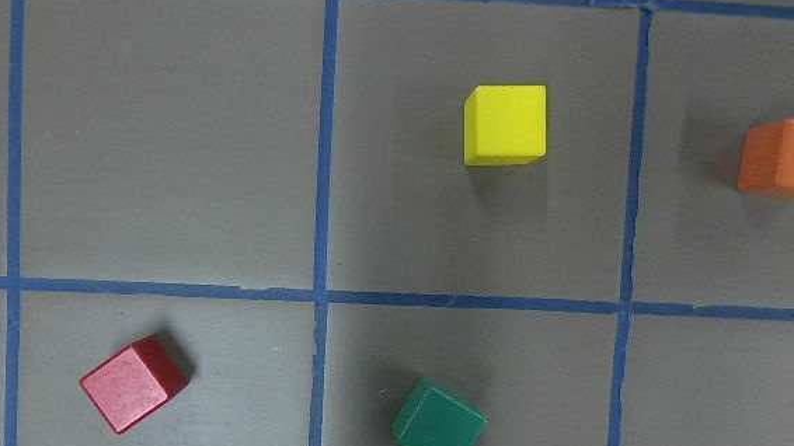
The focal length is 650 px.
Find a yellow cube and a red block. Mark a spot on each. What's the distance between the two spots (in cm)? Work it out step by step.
Yellow cube: pixel (502, 115), depth ≈ 45.6 cm
Red block: pixel (138, 379), depth ≈ 46.2 cm
Gap across the image ≈ 31.8 cm
Depth gap = 46.2 - 45.6 = 0.6 cm
Total distance = sqrt(gap across the image^2 + depth gap^2) = sqrt(31.8^2 + 0.6^2) = 31.8 cm
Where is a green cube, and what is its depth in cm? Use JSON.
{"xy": [436, 427], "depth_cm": 46.6}
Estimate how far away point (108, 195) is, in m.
0.504
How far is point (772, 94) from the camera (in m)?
0.510
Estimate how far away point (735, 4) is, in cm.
50.5
